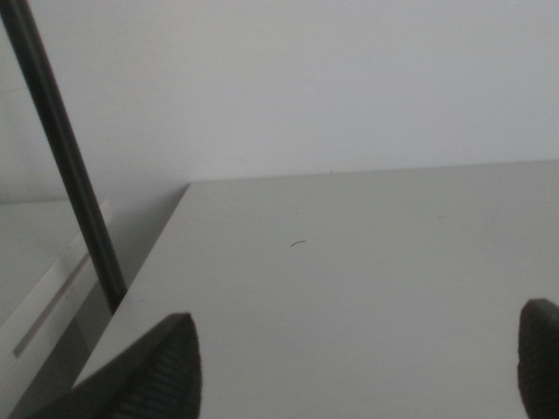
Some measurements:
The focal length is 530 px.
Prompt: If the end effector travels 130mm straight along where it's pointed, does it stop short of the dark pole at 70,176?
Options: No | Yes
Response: Yes

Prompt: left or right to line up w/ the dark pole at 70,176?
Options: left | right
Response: left

